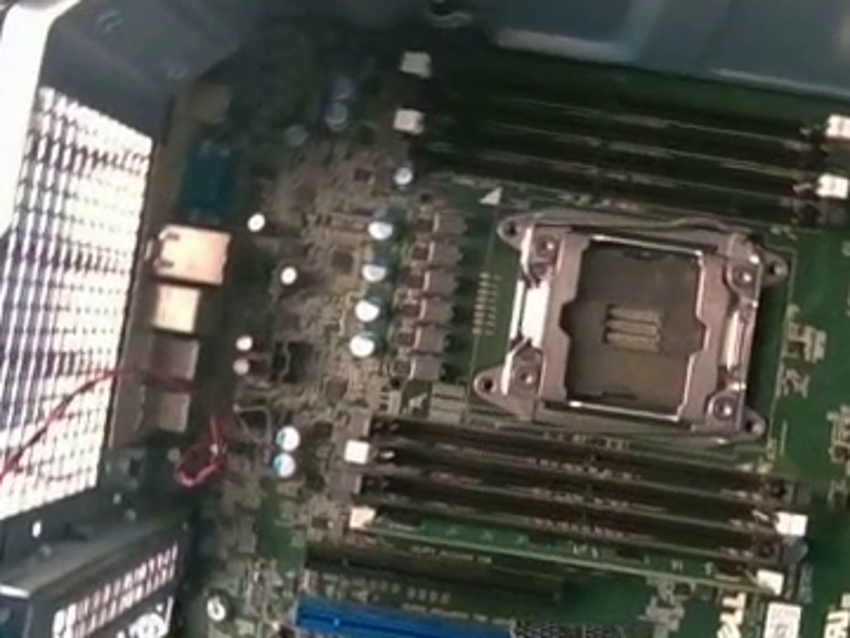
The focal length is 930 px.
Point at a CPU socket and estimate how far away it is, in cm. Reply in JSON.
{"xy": [636, 310], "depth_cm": 33.0}
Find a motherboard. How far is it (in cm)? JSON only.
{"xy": [584, 341], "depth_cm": 32.9}
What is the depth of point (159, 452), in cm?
32.5
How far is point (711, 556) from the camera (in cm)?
32.5
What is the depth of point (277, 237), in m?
0.336
